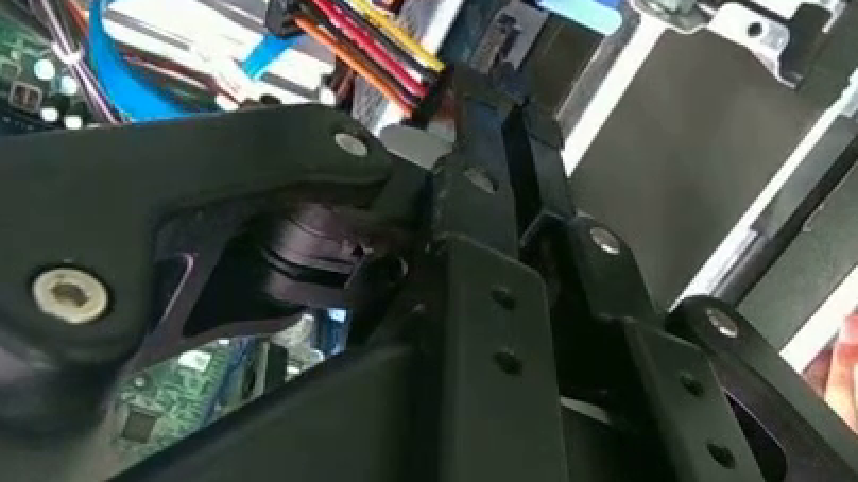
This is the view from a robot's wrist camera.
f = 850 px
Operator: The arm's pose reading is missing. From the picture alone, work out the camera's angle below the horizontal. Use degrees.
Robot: 55
